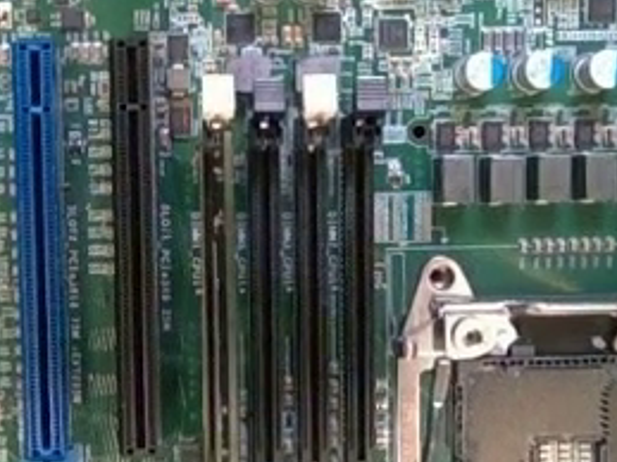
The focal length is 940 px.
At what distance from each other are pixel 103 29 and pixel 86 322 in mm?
65

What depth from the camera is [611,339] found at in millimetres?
222

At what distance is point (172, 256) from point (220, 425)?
0.129 ft

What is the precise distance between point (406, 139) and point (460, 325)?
0.140ft

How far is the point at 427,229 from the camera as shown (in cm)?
21.6

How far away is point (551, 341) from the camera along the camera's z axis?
0.22 meters

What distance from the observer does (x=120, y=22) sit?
205 mm

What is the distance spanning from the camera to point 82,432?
207 mm

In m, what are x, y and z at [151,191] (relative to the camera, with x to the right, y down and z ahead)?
(-0.035, -0.009, 0.204)

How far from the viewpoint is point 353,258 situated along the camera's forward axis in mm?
211

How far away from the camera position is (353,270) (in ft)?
0.69

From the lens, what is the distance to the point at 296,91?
0.679 ft

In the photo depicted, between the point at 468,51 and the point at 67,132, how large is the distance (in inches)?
3.57

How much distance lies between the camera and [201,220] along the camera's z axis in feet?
0.68

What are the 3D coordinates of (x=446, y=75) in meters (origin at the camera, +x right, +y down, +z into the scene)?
(0.030, -0.034, 0.216)

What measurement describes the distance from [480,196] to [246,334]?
0.196 feet

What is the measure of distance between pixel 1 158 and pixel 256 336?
0.07 m

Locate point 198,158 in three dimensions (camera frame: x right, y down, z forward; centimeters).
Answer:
(-2.5, -1.6, 20.7)
